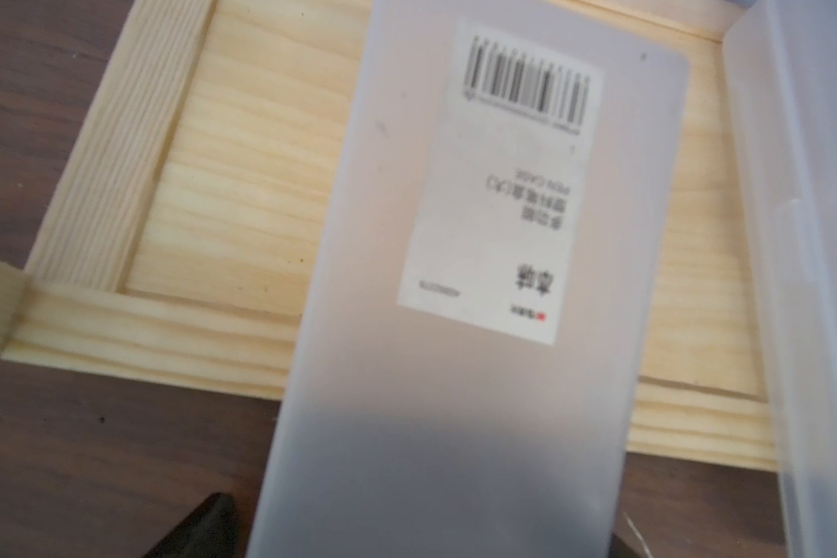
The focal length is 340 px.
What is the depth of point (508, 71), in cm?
7.4
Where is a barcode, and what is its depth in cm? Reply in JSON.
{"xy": [512, 78], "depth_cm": 7.4}
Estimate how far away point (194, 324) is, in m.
0.094
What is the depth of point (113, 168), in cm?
10.1
